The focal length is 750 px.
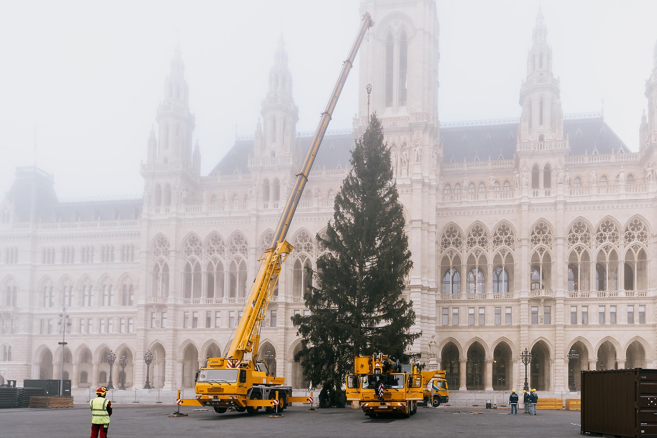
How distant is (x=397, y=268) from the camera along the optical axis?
152 feet

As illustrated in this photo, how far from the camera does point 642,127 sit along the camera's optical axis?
71562mm

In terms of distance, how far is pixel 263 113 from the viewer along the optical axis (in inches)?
3051

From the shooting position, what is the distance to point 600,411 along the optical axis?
2603 centimetres

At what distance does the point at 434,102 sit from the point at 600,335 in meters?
26.9

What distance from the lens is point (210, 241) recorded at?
75.2m

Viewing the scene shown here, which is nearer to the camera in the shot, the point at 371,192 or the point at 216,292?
the point at 371,192

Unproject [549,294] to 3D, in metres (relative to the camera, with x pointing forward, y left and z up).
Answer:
(66.94, -19.75, -6.77)

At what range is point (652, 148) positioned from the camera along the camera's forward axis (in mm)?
67250

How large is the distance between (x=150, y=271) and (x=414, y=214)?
27404mm

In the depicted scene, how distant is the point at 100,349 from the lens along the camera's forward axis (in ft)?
259

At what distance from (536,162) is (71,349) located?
5135cm

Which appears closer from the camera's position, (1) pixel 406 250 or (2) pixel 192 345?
(1) pixel 406 250

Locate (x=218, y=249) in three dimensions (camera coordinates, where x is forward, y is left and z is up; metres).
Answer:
(74.88, 10.93, -3.07)

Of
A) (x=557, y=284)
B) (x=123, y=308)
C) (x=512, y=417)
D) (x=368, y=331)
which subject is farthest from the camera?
(x=123, y=308)

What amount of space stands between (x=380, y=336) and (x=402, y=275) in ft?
15.3

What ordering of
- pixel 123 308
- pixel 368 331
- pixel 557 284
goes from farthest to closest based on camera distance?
1. pixel 123 308
2. pixel 557 284
3. pixel 368 331

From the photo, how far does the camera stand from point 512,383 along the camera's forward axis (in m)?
67.3

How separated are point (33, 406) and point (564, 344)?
43189 mm

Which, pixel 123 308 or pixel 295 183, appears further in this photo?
pixel 123 308

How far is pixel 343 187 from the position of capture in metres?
48.6

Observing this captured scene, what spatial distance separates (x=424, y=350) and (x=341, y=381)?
22544mm

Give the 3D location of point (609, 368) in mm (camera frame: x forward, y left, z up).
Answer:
(67188, -25151, -13368)
